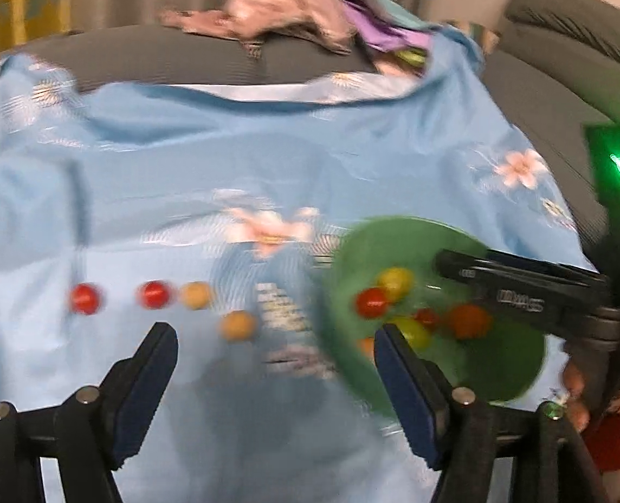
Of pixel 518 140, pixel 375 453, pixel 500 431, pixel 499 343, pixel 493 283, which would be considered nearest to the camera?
pixel 500 431

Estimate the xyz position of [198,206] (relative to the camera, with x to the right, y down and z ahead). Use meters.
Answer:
(-0.136, -0.055, 0.388)

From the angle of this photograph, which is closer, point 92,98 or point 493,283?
point 493,283

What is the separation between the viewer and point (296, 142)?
1.851ft

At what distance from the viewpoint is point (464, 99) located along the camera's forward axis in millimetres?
655

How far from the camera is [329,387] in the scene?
221 mm

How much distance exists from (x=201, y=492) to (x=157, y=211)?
0.308 m

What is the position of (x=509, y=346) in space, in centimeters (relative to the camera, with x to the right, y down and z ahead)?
(19.4, 9.1, 27.0)

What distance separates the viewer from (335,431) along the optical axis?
0.664 ft

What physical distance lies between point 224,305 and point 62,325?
0.156m

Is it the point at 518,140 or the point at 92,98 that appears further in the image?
the point at 518,140

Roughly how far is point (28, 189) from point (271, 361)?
1.261 ft

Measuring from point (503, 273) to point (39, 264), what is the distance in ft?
1.203

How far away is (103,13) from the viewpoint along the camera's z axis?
61.5 cm

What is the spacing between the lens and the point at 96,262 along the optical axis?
27.2 cm

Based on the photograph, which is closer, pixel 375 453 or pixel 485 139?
pixel 375 453

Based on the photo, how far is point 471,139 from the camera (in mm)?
654

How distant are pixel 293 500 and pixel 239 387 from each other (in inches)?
3.95

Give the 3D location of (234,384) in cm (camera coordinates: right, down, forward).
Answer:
(-5.7, 10.4, 24.1)

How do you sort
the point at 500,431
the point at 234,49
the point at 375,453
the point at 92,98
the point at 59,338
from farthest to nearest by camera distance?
the point at 234,49 > the point at 92,98 > the point at 59,338 > the point at 375,453 > the point at 500,431

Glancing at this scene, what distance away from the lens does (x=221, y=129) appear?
56.1 centimetres

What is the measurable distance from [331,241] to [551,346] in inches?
11.81

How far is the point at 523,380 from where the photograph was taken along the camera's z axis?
215 millimetres
